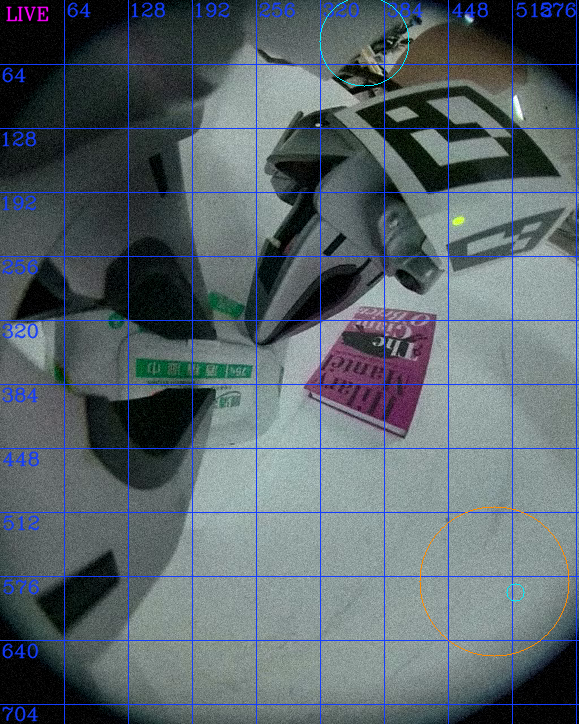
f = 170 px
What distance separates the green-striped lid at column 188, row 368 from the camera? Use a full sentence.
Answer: From where the picture was taken, the green-striped lid at column 188, row 368 is about 11.3 cm away.
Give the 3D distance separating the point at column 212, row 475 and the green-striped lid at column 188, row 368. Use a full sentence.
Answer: The distance from the point at column 212, row 475 to the green-striped lid at column 188, row 368 is 15.7 cm.
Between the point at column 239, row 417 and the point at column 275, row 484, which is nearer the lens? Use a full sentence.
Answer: Between the point at column 275, row 484 and the point at column 239, row 417, the one that comes first in depth is the point at column 239, row 417.
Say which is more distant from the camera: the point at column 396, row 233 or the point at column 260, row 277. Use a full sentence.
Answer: As for the point at column 396, row 233 and the point at column 260, row 277, the farther away is the point at column 260, row 277.
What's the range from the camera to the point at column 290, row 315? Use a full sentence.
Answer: Looking through the camera, the point at column 290, row 315 is about 11.6 cm away.
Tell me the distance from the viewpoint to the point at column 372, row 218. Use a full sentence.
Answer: The distance from the camera to the point at column 372, row 218 is 5.7 cm.
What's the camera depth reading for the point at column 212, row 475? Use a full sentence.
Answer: The distance from the camera to the point at column 212, row 475 is 18.2 cm.
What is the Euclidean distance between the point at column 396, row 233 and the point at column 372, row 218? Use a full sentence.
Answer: The actual distance between the point at column 396, row 233 and the point at column 372, row 218 is close to 1.4 cm.
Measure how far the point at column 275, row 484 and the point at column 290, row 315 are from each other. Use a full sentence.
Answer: The point at column 275, row 484 and the point at column 290, row 315 are 21.7 cm apart.
